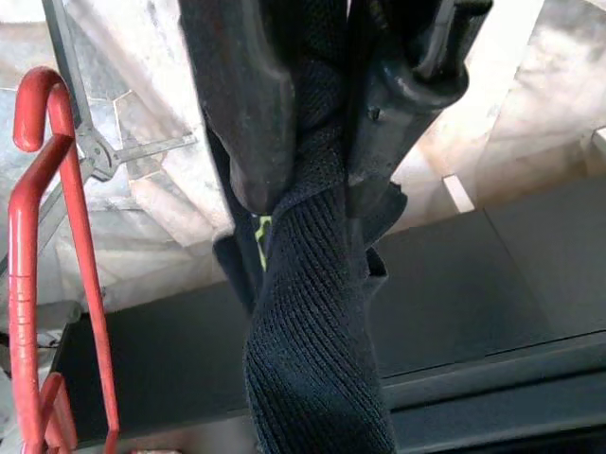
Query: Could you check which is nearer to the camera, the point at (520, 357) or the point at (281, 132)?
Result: the point at (281, 132)
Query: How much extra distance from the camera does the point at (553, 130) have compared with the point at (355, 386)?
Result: 0.888 m
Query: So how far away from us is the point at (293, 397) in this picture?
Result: 0.067 m
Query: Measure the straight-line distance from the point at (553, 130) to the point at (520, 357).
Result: 0.650 m
